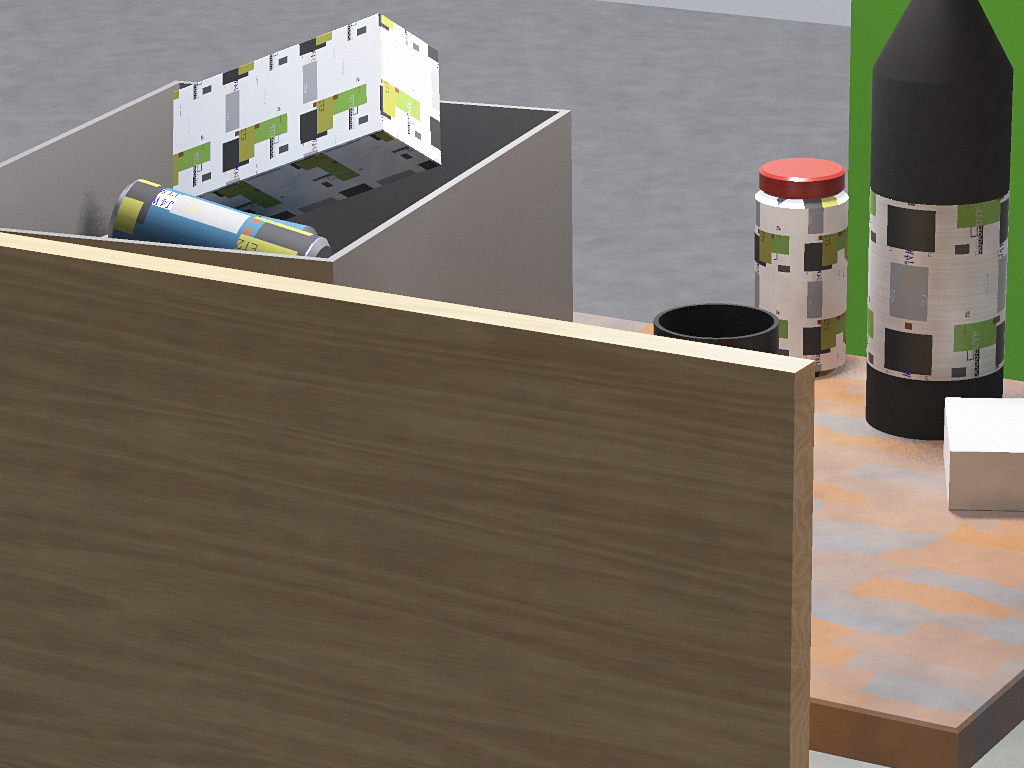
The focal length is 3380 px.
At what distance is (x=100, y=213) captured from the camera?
230.8cm

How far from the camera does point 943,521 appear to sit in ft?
6.61

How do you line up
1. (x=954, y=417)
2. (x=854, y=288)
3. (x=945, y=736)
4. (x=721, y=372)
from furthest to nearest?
(x=854, y=288), (x=954, y=417), (x=945, y=736), (x=721, y=372)

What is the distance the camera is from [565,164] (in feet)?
7.56

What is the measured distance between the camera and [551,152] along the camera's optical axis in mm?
2275

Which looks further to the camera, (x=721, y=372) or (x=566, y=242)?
(x=566, y=242)

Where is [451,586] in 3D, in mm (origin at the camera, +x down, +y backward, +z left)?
(95, -1592, 28)

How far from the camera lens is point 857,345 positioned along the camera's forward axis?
369.7cm

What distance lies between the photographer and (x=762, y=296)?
2277mm

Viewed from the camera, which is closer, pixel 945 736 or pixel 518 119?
pixel 945 736

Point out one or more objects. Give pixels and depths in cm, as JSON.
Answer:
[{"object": "box", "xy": [311, 122], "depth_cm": 217.2}]

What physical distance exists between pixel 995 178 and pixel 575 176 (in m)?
3.75

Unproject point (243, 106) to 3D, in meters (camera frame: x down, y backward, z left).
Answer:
(-0.182, -2.213, 0.176)

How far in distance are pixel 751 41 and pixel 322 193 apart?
475.3cm

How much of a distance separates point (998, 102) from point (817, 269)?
208 mm

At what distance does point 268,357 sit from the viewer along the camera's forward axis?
5.286ft

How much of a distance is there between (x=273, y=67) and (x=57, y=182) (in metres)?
0.17

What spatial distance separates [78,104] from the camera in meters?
6.43
